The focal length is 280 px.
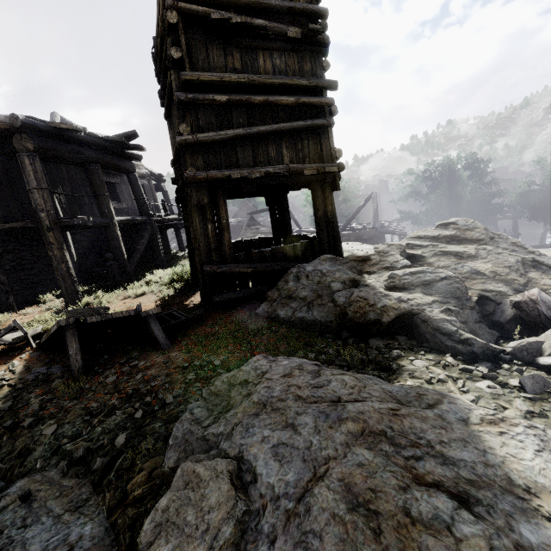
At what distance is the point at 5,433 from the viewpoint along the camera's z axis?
10.7 feet

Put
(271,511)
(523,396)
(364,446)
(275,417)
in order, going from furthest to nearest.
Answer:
(523,396) > (275,417) > (364,446) > (271,511)

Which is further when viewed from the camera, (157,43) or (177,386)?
(157,43)

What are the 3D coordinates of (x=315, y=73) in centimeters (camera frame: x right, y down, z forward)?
(95, -479, 654)

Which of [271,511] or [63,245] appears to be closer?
[271,511]

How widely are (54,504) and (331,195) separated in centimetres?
723

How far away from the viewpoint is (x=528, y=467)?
1261 millimetres

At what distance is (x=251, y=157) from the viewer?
6.20 metres

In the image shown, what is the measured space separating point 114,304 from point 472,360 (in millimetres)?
8234

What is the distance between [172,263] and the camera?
1352 cm

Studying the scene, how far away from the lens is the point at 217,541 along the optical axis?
4.02ft

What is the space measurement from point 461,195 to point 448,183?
3609mm

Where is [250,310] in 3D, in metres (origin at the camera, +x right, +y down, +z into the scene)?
(-0.54, 0.74, 5.87)

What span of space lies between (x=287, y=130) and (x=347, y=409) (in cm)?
619

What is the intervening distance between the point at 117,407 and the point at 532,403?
4349 mm

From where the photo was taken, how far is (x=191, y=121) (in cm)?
568

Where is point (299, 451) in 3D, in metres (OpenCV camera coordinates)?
(0.13, 0.99, 1.55)

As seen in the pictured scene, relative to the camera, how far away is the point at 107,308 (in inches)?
239

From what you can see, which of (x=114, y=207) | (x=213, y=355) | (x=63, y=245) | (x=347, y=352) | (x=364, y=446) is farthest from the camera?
(x=114, y=207)

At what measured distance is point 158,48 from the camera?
6832 mm

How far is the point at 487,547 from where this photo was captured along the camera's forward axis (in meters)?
1.02

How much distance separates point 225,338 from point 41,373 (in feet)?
9.62

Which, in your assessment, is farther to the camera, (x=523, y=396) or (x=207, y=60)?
(x=207, y=60)
